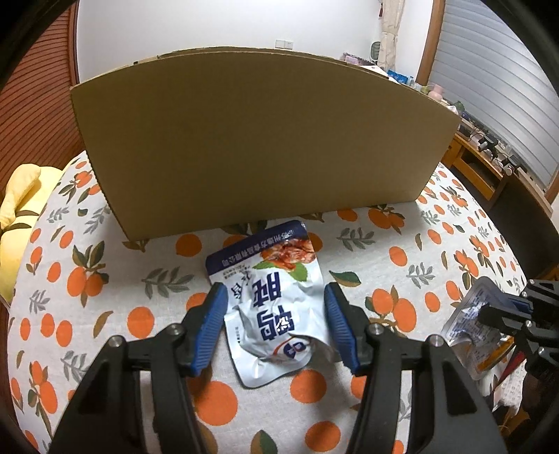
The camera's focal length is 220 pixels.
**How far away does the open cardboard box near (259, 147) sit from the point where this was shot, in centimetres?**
Around 11.6 cm.

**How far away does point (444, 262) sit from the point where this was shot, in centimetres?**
Around 16.9 cm.

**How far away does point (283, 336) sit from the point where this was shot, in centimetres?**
Around 9.6 cm.

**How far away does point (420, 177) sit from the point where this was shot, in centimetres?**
Around 19.0 cm.

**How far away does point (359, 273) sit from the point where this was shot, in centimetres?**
Around 15.1 cm.

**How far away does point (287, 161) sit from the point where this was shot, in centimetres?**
Around 13.0 cm.

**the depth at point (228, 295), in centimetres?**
Around 12.0 cm.

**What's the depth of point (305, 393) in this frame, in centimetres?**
Around 9.4 cm.

